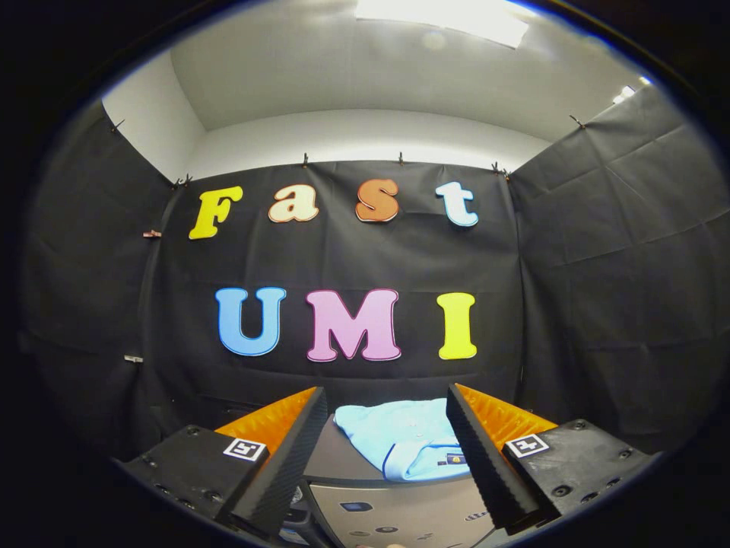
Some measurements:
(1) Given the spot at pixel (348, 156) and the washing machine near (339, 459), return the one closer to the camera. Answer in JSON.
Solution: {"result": "washing machine near (339, 459)"}
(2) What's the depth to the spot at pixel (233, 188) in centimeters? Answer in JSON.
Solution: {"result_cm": 115.0}
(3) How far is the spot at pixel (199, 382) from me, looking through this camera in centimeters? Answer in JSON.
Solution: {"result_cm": 79.6}
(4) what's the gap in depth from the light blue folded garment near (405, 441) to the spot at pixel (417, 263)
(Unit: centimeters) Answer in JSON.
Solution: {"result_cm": 67.8}
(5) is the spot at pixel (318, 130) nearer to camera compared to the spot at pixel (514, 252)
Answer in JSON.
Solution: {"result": false}
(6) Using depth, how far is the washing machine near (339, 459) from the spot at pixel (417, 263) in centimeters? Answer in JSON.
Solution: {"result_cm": 85.1}
